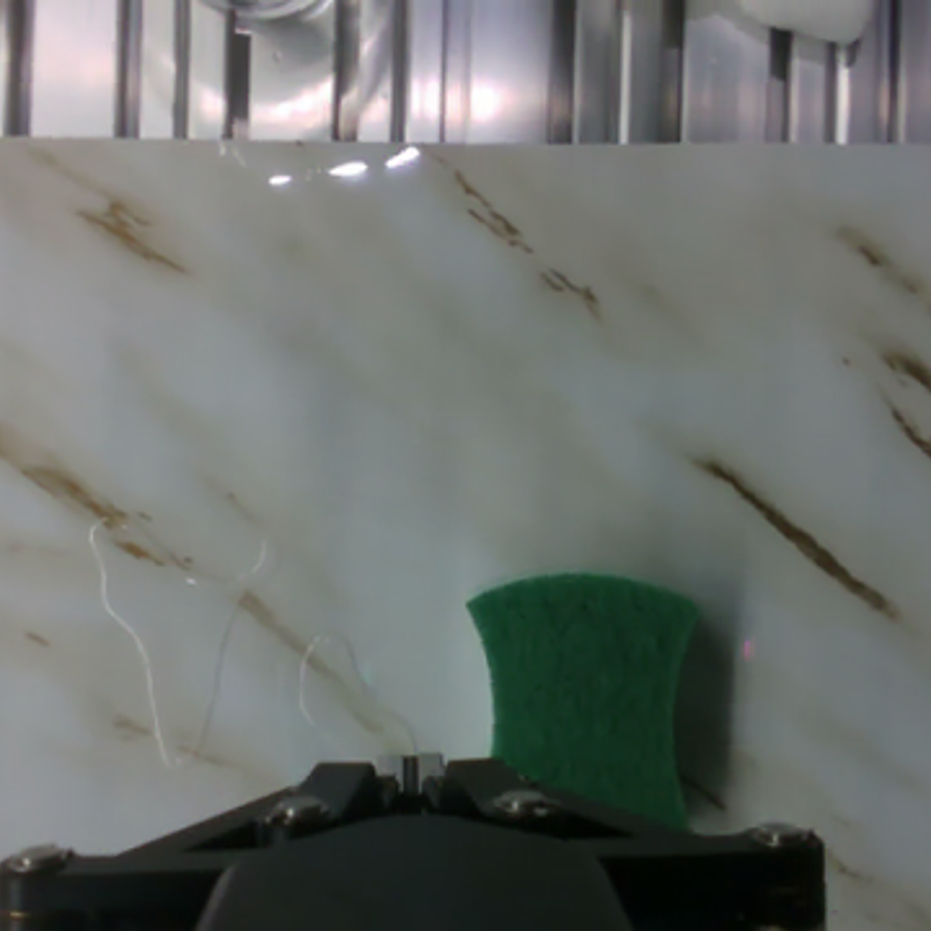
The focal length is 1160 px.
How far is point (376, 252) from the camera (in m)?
0.429
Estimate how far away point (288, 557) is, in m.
0.426
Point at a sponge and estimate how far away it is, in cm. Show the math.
Pixel: (583, 632)
Edge pixels: (492, 691), (672, 703)
Size in the image = √((672 − 492)² + (703 − 691)²) = 180 px
True size ≈ 6.1 cm
Depth = focal length × true size ÷ size in the image = 1160 × 6.1 ÷ 180 = 39.3 cm
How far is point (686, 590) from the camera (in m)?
0.427
